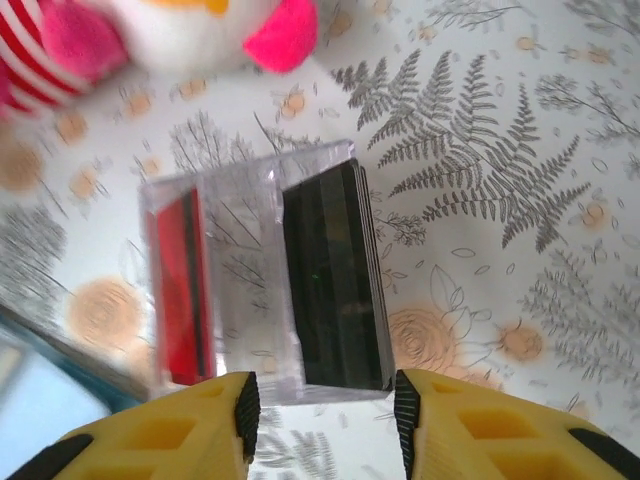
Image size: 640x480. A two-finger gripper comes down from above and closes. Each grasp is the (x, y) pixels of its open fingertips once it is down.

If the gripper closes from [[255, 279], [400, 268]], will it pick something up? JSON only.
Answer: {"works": true}

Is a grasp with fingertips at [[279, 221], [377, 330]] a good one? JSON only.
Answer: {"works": false, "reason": "too_narrow"}

